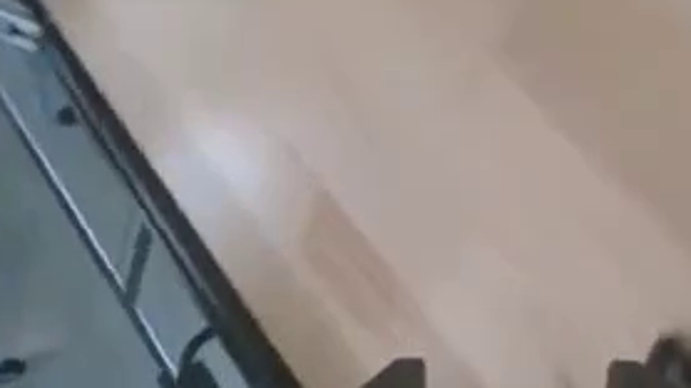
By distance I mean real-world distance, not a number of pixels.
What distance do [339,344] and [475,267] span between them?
96mm

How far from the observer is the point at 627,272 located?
225 millimetres

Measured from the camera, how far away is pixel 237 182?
0.394 metres

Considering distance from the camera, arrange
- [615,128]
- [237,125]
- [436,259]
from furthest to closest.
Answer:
[237,125] > [436,259] > [615,128]

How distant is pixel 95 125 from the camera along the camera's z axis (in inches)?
19.82

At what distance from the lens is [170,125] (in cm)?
44.2

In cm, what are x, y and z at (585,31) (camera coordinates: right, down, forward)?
(6.9, -4.7, 22.7)

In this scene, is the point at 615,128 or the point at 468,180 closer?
the point at 615,128

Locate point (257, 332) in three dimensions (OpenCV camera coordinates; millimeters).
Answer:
(-42, 68, 397)

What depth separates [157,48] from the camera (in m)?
0.439

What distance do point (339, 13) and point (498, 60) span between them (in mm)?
83

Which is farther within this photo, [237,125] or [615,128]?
[237,125]

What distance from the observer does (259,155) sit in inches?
14.76

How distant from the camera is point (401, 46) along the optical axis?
29.0 centimetres

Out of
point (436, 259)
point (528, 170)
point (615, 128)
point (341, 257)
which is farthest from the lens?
point (341, 257)

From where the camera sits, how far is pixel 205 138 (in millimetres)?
415

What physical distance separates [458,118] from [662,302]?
9.4 cm

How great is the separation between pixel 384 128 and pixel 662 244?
4.77 inches

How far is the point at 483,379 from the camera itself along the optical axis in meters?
0.278

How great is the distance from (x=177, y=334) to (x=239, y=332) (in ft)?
0.231

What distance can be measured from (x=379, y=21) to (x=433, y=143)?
0.165 ft

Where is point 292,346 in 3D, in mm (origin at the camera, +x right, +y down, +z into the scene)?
(-24, 71, 377)

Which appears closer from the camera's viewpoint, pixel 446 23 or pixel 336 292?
pixel 446 23
